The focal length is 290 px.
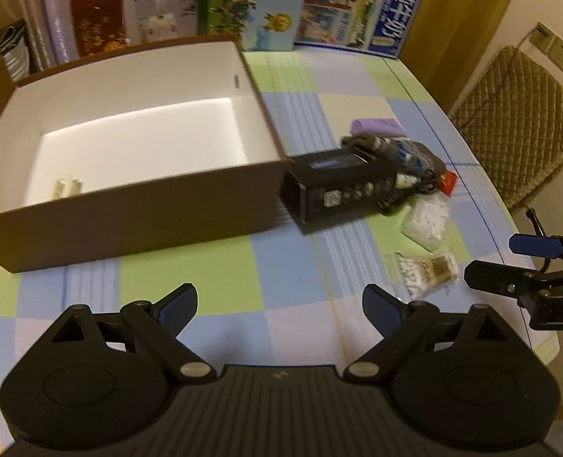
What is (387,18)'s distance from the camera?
0.493 metres

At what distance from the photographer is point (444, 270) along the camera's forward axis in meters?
0.297

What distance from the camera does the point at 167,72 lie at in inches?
13.33

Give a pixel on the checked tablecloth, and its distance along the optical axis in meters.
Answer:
[287,273], 0.297 meters

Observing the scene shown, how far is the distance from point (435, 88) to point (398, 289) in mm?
904

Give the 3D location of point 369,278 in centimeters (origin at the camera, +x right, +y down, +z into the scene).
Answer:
(9.8, 5.7, 30.6)

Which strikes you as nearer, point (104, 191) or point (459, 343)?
point (459, 343)

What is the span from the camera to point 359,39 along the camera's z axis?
0.548m

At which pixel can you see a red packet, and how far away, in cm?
(448,183), 37.7 cm

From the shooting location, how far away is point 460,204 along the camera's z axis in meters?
0.390

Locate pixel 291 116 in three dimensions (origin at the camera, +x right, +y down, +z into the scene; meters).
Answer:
(0.016, -0.174, 0.422)

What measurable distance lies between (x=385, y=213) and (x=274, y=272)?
167 millimetres

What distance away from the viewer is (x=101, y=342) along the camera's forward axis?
6.5 cm

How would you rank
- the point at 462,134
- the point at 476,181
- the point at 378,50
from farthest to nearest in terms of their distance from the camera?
1. the point at 462,134
2. the point at 378,50
3. the point at 476,181

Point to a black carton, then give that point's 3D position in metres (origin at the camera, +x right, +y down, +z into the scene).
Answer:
[341,186], at (0.061, -0.042, 0.287)

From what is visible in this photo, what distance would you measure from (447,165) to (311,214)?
0.306 meters

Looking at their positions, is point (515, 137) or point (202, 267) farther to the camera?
point (515, 137)

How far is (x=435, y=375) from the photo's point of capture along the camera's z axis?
0.176ft

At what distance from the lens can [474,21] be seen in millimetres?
581

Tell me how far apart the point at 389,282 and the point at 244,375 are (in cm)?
27.9
